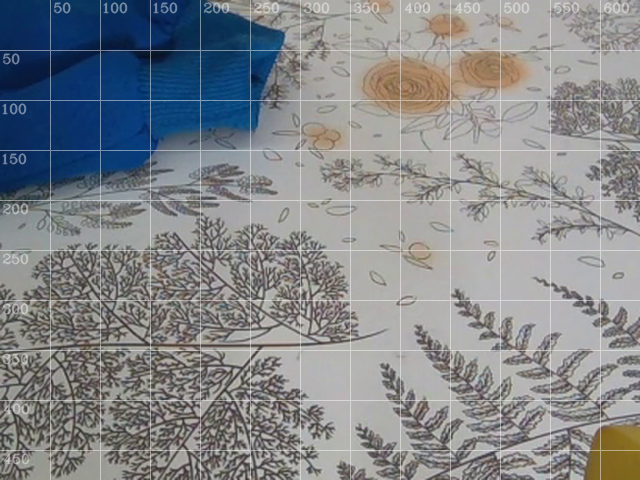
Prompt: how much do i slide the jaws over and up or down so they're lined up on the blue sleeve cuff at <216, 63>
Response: 2.1 centimeters left, 3.1 centimeters up

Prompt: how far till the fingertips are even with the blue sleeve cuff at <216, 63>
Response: About 15.8 centimeters

